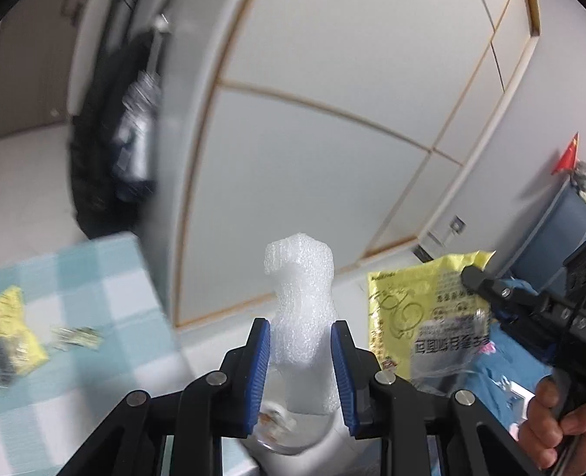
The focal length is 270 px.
[INFO] the checked table at pixel (95, 314) distance from lens (cm): 26
[INFO] depth difference (point (504, 152) farther than point (374, 65)) (cm): 71
[INFO] depth of point (217, 148) (cm): 35
[INFO] camera depth of point (212, 228) (cm): 45
[INFO] range point (524, 214) to the checked table at pixel (95, 314) (cm): 177
[INFO] camera proximity point (315, 391) vs point (524, 214): point (315, 391)
[INFO] Euclidean distance point (504, 152) to point (374, 65) (cm): 127
